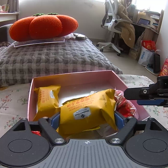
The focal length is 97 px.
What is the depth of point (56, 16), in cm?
32.2
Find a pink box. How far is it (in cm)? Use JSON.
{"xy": [73, 77], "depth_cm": 27.5}
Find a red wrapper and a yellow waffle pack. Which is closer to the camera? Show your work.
Red wrapper: pixel (125, 106), depth: about 18.8 cm
Yellow waffle pack: pixel (87, 111), depth: about 11.7 cm
Depths: 11.7 < 18.8
Answer: yellow waffle pack
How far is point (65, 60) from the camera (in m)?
0.299
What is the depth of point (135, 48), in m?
1.546
